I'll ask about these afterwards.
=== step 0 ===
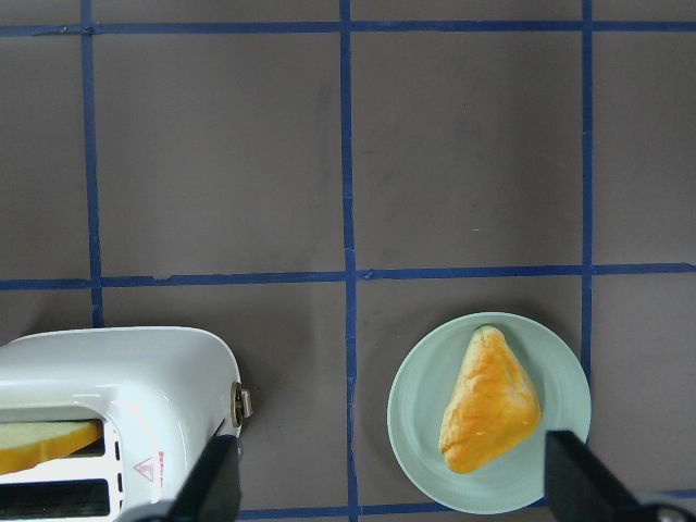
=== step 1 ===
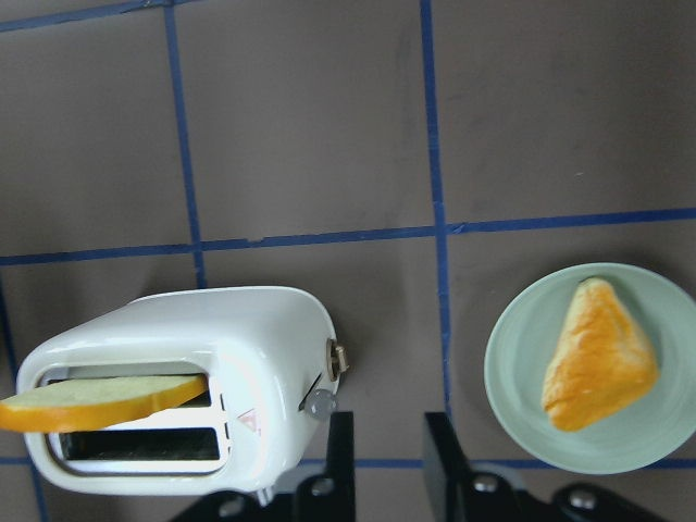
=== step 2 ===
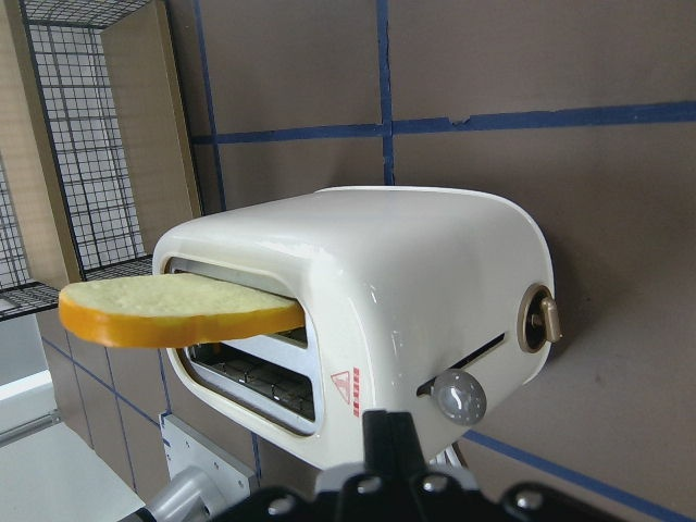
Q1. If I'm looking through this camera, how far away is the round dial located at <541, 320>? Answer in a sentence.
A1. In this image, the depth of the round dial located at <541, 320> is roughly 28.5 cm.

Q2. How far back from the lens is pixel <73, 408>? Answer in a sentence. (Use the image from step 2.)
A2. Relative to the camera, pixel <73, 408> sits at a depth of 128.7 cm.

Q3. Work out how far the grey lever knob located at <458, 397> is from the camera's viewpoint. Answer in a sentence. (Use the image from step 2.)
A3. Along the camera's viewing axis, the grey lever knob located at <458, 397> is 21.4 cm out.

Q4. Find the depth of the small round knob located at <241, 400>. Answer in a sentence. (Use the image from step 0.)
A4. The small round knob located at <241, 400> appears at a camera distance of 45.4 cm.

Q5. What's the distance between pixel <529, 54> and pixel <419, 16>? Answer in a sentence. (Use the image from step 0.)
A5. The actual distance between pixel <529, 54> and pixel <419, 16> is close to 11.4 cm.

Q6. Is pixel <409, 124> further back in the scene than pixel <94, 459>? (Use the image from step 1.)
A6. yes

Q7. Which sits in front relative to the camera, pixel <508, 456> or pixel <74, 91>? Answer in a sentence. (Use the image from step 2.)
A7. From the camera's viewpoint, the closer of pixel <508, 456> and pixel <74, 91> is pixel <508, 456>.

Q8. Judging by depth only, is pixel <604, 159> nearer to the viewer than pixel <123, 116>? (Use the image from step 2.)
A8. yes

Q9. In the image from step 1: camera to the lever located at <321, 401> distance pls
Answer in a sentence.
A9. The estimated depth of the lever located at <321, 401> from the camera is 36.8 cm.

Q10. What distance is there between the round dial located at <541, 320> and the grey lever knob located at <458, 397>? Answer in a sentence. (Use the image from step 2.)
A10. The straight-line distance between the round dial located at <541, 320> and the grey lever knob located at <458, 397> is 9.7 cm.

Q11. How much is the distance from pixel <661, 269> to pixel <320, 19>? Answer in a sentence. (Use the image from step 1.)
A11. A string stretched from pixel <661, 269> to pixel <320, 19> would measure 38.6 cm.

